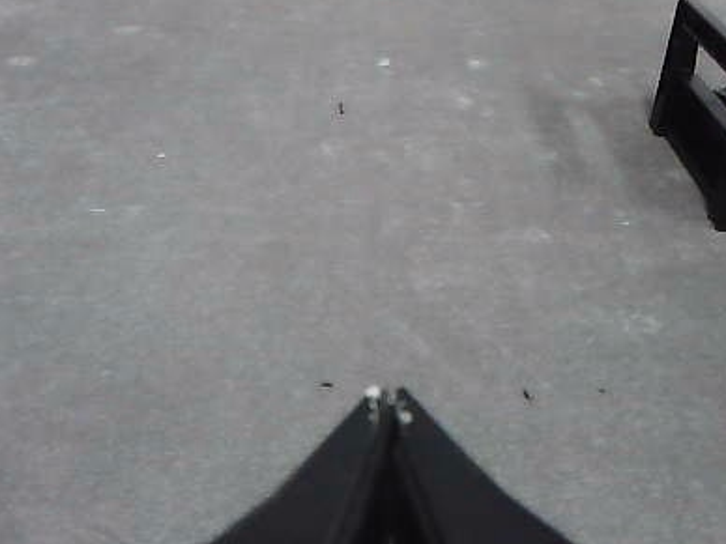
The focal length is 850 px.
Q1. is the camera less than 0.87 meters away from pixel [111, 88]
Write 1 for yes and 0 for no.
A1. 1

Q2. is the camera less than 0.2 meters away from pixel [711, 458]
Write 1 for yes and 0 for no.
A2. 0

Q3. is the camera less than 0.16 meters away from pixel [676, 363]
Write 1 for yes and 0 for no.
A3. 0

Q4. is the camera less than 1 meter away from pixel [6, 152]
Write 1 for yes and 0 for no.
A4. 1

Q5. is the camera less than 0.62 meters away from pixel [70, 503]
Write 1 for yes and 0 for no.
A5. 1

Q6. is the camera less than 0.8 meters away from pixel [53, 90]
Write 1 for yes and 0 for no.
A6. 1

